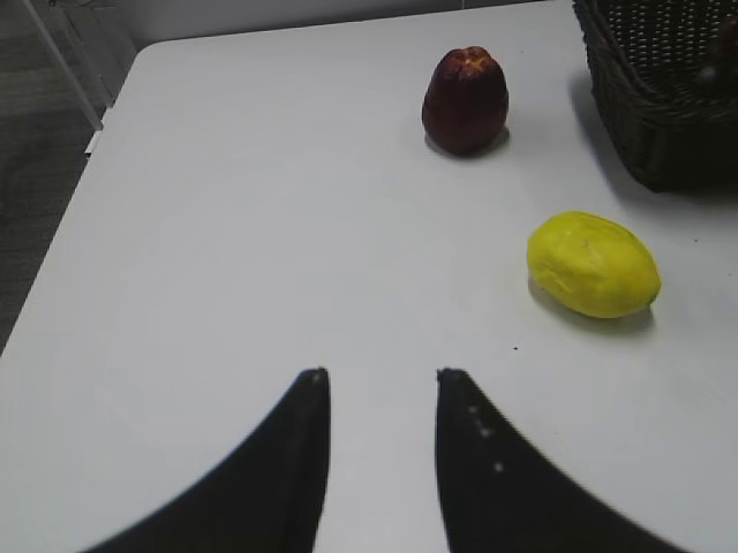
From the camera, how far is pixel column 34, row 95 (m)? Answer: ~1.950 meters
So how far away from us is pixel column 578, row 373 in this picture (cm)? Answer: ~34.4 centimeters
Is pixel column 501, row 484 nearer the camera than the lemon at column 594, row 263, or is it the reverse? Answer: pixel column 501, row 484
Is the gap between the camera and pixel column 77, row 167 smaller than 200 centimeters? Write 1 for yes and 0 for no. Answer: 1
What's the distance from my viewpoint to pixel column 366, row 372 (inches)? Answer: ~14.0 inches
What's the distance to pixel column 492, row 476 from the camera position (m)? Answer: ~0.080 meters
